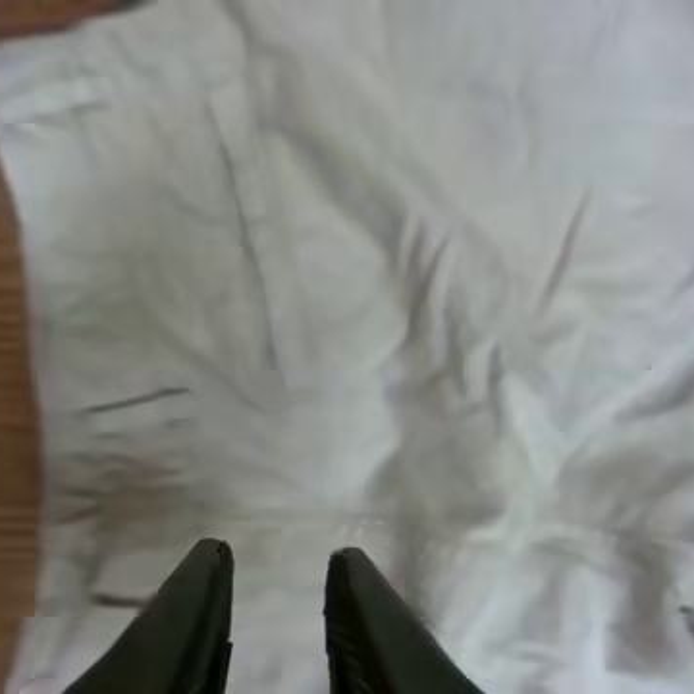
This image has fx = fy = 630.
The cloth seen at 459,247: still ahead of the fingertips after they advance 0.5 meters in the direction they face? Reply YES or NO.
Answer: NO.
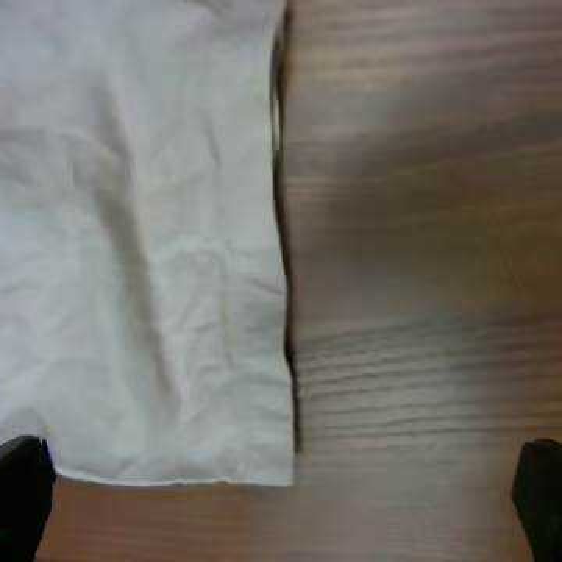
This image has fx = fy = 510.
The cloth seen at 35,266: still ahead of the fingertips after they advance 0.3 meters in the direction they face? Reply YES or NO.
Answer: NO.
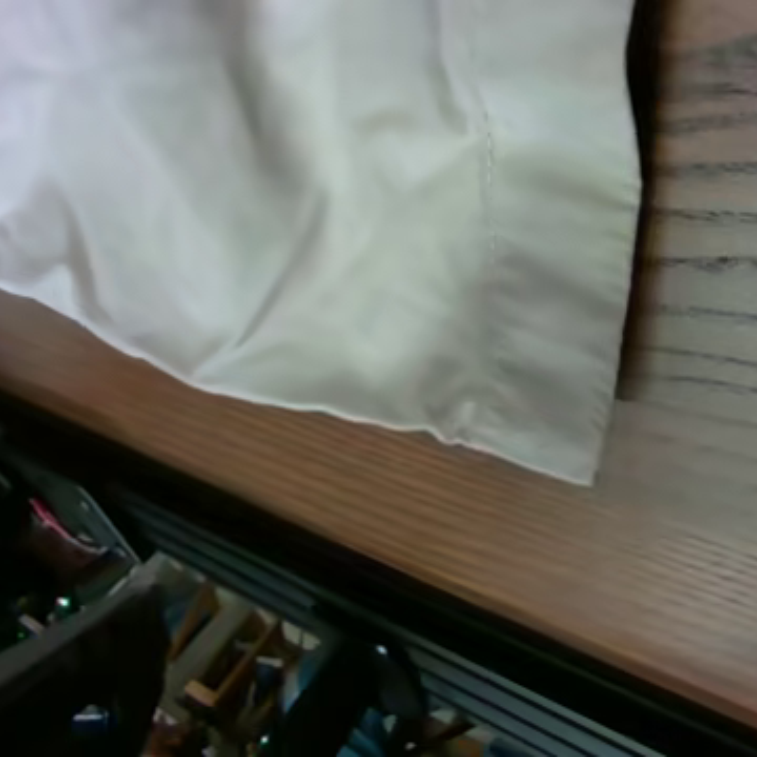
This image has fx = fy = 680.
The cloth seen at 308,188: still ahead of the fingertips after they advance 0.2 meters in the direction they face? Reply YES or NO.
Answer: NO.
